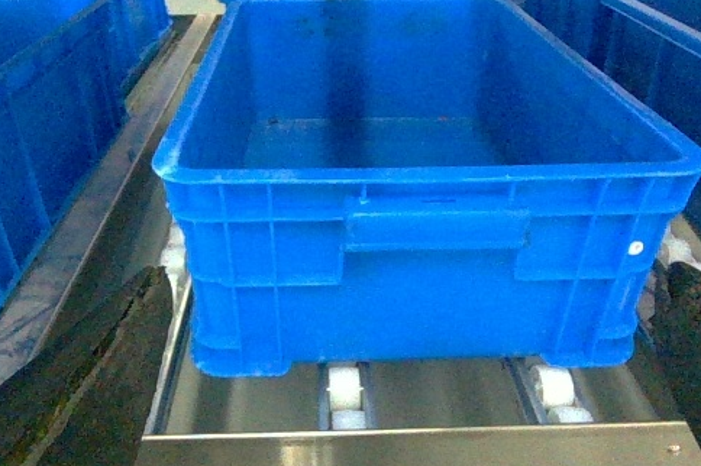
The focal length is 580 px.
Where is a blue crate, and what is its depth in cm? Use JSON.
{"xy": [322, 119], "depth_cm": 76.4}
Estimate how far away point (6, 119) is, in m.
0.475
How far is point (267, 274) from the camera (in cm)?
35.5
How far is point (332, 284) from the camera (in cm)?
35.7
